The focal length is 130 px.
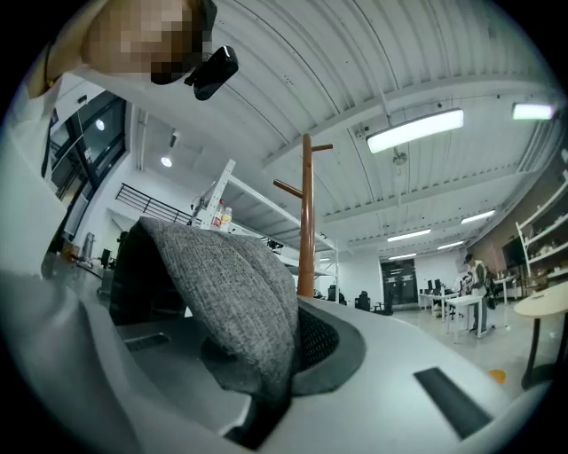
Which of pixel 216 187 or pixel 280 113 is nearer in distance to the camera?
pixel 216 187

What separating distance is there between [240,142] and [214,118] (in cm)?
46.2

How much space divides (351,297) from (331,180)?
4.424 metres

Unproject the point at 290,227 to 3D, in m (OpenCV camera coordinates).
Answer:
(0.047, -0.007, 1.475)

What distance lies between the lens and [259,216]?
4.321 feet

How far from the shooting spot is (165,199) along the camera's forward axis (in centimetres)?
346.5

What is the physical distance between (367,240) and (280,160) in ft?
12.298

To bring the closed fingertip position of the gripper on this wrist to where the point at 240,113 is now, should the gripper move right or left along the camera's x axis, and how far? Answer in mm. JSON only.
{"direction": "left", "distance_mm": 538}

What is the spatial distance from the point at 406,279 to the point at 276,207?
573.2cm

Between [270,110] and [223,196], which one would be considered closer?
[223,196]

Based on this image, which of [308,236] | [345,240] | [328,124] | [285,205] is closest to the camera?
[308,236]

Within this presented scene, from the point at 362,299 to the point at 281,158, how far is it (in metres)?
4.746

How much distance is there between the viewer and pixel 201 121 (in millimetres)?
1281

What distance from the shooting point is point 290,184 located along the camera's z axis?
7.676ft

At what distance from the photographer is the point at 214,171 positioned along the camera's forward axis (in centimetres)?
271.0

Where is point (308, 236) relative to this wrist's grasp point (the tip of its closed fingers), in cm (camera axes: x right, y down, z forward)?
(5.4, -3.5, 17.5)

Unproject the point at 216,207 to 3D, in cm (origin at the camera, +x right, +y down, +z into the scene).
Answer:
(-41.0, -12.3, 72.3)

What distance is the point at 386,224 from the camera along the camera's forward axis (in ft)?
10.346

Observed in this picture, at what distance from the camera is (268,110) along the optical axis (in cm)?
122.0

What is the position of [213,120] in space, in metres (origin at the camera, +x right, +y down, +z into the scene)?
(-0.915, -1.357, 1.287)

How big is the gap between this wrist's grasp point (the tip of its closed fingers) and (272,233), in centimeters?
159.4

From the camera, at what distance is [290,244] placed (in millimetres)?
2014

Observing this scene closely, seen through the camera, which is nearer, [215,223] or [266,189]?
[215,223]

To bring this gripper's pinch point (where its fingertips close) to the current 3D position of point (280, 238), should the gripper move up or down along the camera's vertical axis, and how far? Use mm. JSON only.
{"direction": "down", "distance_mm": 84}

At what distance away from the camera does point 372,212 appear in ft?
8.279

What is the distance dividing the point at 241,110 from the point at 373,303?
19.798 ft

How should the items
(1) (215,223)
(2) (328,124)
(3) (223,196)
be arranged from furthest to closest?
(2) (328,124)
(3) (223,196)
(1) (215,223)
